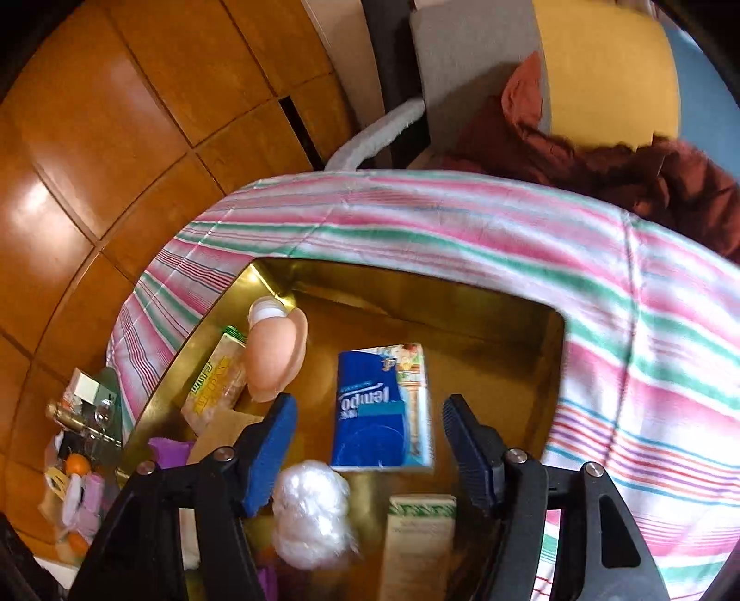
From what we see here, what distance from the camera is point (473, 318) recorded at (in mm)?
169

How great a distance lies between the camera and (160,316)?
389 mm

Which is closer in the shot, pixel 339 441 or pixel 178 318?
pixel 339 441

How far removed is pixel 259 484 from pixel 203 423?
0.562 ft

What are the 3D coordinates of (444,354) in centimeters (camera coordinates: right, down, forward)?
(5.2, 2.2, 18.9)

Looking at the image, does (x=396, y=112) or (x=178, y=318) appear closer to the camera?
(x=178, y=318)

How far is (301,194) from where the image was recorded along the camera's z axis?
42.9 centimetres

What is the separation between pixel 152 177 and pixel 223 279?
0.559m

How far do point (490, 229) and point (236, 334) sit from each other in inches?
10.16

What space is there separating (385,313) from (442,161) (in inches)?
21.08

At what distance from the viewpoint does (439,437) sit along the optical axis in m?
0.159

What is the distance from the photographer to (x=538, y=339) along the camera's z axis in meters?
0.143

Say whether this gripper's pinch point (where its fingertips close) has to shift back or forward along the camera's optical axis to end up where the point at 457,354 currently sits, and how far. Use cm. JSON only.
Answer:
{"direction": "forward", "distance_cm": 5.6}

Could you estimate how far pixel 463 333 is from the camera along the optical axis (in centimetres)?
18.7

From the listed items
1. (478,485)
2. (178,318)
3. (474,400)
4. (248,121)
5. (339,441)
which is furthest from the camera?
(248,121)

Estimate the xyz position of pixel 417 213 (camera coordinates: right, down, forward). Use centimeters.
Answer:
(5.3, -11.7, 28.6)

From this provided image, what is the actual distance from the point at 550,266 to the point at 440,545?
0.209 metres

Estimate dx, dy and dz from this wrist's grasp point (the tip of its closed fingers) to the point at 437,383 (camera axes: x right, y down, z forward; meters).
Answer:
(0.044, 0.003, 0.050)

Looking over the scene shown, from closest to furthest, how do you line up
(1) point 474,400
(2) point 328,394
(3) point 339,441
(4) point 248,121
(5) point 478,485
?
(5) point 478,485 → (3) point 339,441 → (1) point 474,400 → (2) point 328,394 → (4) point 248,121

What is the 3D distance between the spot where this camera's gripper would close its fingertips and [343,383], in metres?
0.037

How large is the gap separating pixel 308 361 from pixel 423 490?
13.4 centimetres

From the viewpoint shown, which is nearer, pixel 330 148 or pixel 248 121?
pixel 248 121

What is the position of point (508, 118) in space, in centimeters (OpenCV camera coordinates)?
(27.2, -39.7, 39.5)

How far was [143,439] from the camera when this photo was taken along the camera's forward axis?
0.190 meters

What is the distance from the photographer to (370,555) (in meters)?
0.127

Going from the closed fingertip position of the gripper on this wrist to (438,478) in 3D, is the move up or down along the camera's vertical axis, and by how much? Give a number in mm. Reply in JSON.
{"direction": "down", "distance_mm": 55}

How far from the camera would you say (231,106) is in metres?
0.644
